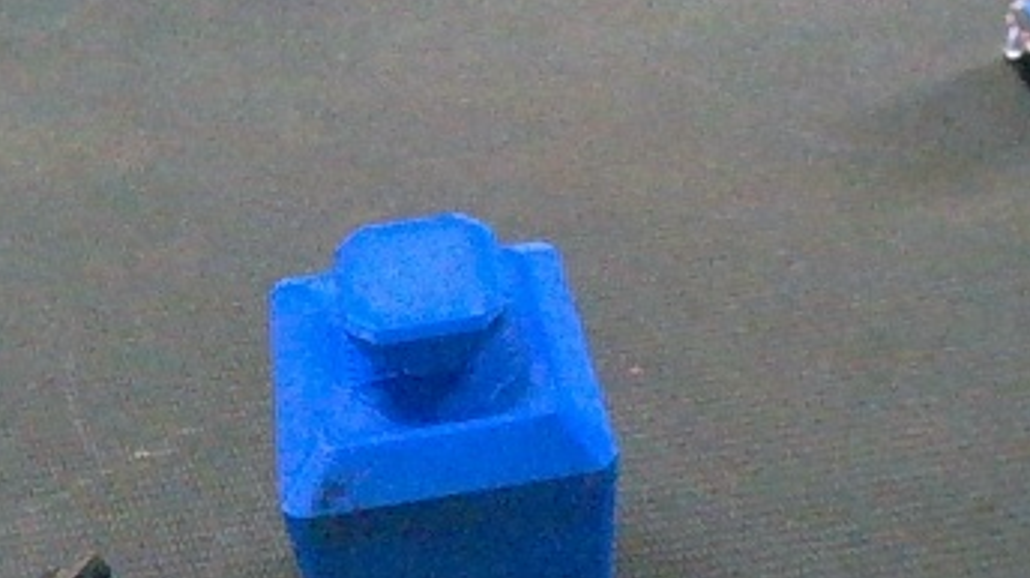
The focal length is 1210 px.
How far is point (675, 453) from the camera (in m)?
0.250
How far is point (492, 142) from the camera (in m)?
0.329
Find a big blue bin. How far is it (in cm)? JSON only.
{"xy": [444, 438], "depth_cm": 15.9}
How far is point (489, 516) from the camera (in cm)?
16.6
